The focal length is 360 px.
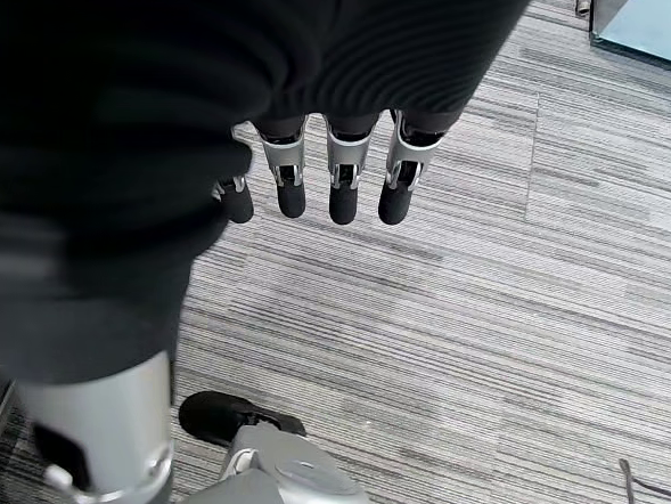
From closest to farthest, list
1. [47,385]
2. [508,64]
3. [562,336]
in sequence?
[47,385]
[562,336]
[508,64]

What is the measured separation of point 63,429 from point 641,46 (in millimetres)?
1116

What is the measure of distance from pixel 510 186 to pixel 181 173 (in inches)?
28.66

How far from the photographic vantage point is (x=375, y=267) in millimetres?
619

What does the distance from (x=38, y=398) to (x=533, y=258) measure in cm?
70.1

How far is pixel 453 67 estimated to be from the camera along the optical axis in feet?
0.259

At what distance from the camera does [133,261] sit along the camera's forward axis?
59mm

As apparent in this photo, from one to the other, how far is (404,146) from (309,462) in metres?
0.250

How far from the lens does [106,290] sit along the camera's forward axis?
0.191 ft

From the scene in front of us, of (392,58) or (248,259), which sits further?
(248,259)

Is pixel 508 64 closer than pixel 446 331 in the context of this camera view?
No

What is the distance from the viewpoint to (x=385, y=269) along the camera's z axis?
24.34 inches

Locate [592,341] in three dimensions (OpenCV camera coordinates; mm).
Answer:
(414, 145, 593)

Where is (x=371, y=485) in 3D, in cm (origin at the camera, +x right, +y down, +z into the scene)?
(5.2, 33.5, 50.0)

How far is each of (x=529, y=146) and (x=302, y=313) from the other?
1.769 feet

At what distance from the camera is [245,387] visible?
0.539m

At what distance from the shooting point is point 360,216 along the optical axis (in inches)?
25.67

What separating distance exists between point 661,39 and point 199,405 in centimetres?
112.2

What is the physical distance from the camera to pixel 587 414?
55.2 cm

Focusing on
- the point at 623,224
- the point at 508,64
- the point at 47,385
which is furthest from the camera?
the point at 508,64

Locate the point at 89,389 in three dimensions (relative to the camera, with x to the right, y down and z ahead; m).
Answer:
(-0.047, 0.026, 0.065)

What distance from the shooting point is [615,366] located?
1.902ft

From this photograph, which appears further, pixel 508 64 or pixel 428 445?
pixel 508 64
